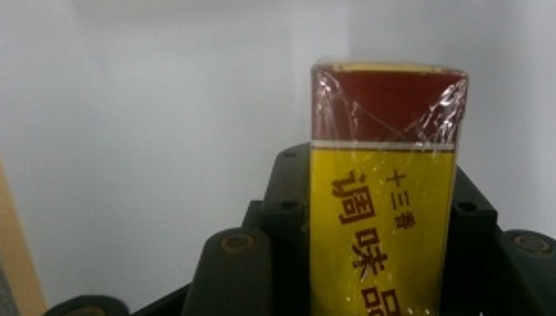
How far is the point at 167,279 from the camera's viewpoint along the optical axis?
0.272 metres

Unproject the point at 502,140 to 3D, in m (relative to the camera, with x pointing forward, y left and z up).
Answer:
(0.250, -0.143, 0.011)

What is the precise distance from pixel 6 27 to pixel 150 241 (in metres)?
0.144

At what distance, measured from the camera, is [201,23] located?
0.238 m

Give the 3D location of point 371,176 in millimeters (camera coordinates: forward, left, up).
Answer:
(70, -16, -3)

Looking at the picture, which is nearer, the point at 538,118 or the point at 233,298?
the point at 233,298

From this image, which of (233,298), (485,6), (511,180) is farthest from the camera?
(511,180)

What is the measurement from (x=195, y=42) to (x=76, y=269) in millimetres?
160

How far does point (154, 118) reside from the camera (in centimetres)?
25.0

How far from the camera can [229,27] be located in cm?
23.8

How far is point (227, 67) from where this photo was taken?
9.56 inches

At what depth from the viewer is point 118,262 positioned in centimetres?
26.9

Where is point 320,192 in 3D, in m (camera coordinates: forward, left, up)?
(0.072, -0.008, -0.006)

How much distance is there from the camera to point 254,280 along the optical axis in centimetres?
6.5

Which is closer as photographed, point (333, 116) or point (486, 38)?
point (333, 116)

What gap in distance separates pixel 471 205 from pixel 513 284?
0.73 inches

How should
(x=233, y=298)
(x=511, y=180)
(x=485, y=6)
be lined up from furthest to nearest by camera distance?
(x=511, y=180)
(x=485, y=6)
(x=233, y=298)

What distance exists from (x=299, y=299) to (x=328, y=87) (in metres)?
0.041

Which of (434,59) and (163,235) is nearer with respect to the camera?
(434,59)

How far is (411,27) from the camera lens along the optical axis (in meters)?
0.236

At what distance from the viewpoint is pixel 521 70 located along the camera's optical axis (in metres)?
0.240

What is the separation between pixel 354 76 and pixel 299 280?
4.0 centimetres

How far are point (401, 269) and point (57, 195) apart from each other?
0.243 metres
